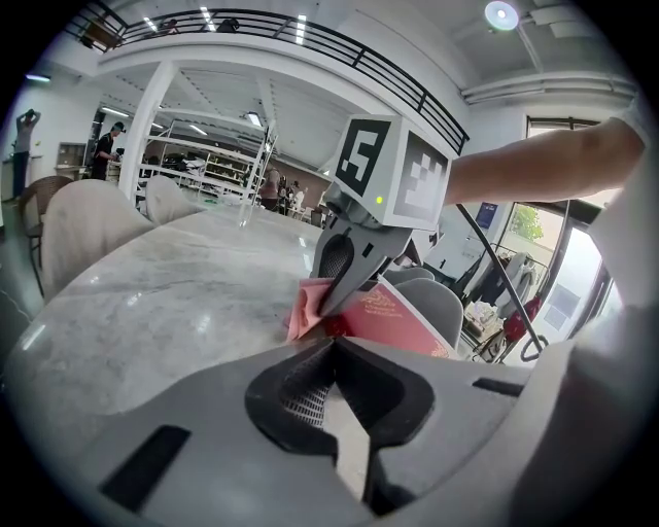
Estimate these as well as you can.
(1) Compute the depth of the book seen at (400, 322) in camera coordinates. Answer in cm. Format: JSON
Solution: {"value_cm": 21.1}
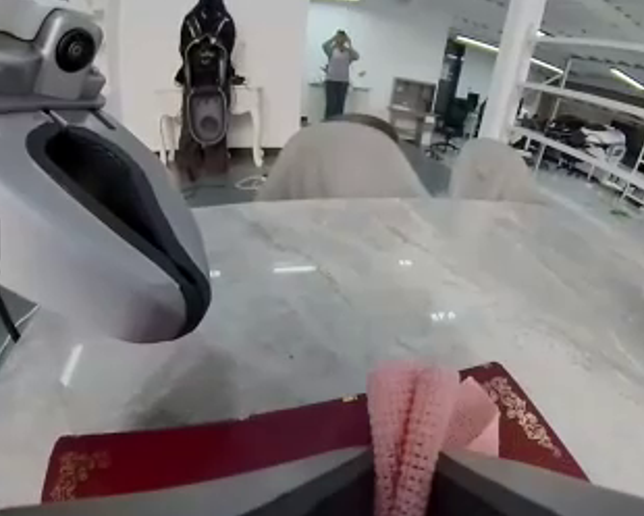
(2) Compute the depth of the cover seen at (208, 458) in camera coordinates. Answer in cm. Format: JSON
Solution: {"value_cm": 11.1}
